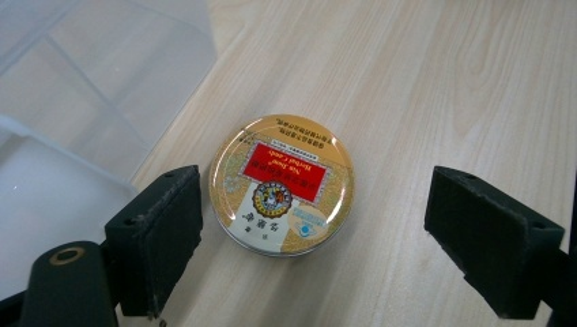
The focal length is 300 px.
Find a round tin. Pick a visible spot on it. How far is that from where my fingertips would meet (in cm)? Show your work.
Where the fingertips would meet: pixel (313, 183), depth ≈ 11.4 cm
Round tin: pixel (281, 181), depth ≈ 14.2 cm
Forward = object depth - fingertip depth = 14.2 - 11.4 = 2.8 cm
Right of the fingertips ≈ -1.3 cm
Down from the fingertips ≈ 0.1 cm
Straight-line distance = √(forward² + right² + down²) = √(2.8² + (-1.3)² + 0.1²) = 3.1 cm
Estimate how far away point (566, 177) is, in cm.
17.4
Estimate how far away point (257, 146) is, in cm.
14.8
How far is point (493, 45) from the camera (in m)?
0.21
